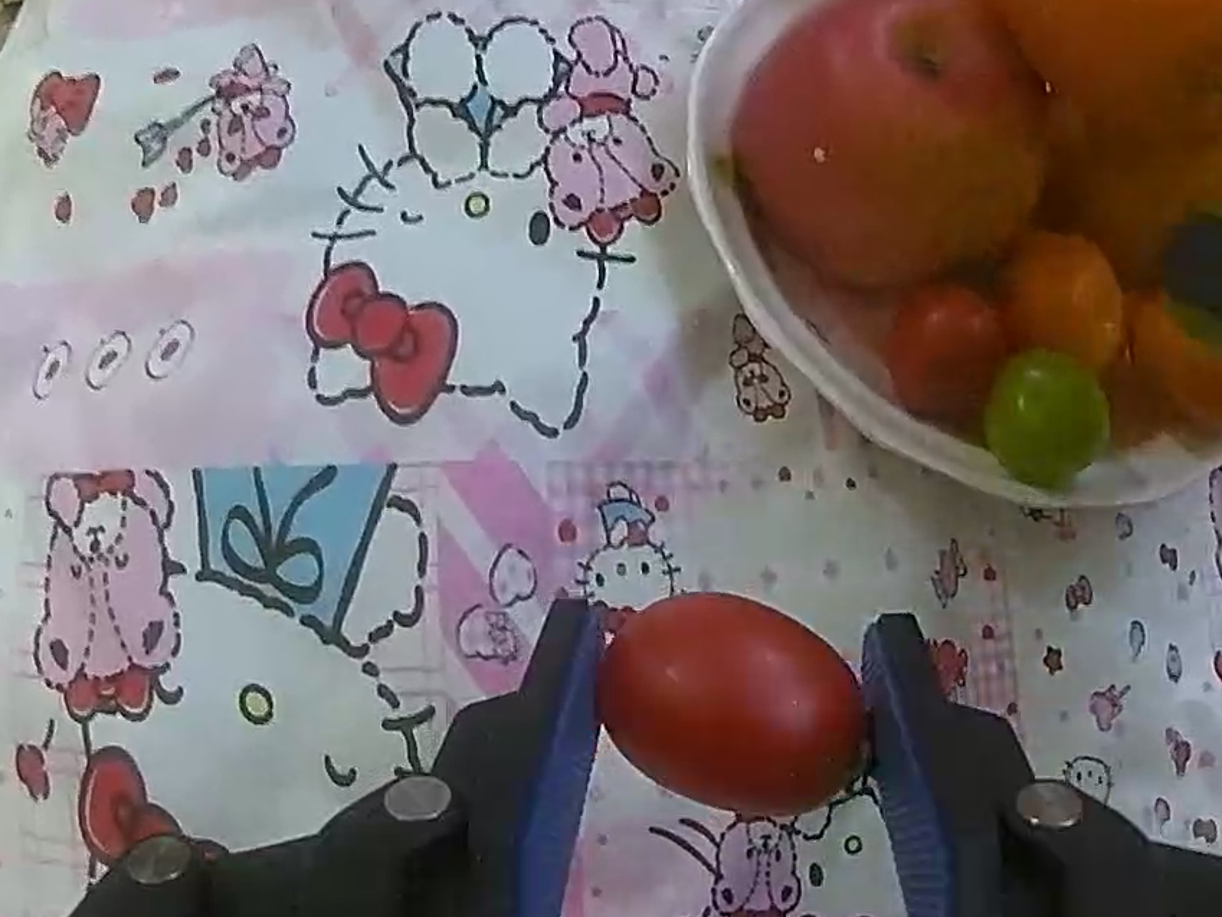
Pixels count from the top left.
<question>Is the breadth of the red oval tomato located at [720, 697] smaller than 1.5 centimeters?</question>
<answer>no</answer>
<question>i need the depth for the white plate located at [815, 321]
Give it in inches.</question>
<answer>roughly 8.8 inches</answer>
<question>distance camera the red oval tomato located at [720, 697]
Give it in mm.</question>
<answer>roughly 107 millimeters</answer>
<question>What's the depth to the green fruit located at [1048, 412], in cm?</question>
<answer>roughly 19.8 centimeters</answer>
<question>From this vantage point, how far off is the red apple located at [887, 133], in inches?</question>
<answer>roughly 7.6 inches</answer>
